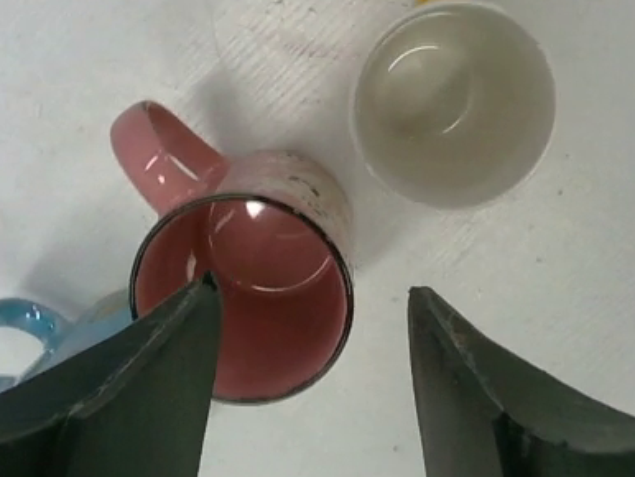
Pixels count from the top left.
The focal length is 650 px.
**If fog creeps into the image from the bottom edge, which of the pink mug at x=260, y=219 or the yellow mug at x=454, y=92 is swallowed first?**
the pink mug

**When swapping the yellow mug at x=454, y=92 and the pink mug at x=260, y=219, which object travels toward the right of the frame: the pink mug at x=260, y=219 or the yellow mug at x=454, y=92?**
the pink mug

**To tow the yellow mug at x=454, y=92 toward the nearer side edge of the picture, do you pull it right?**
yes

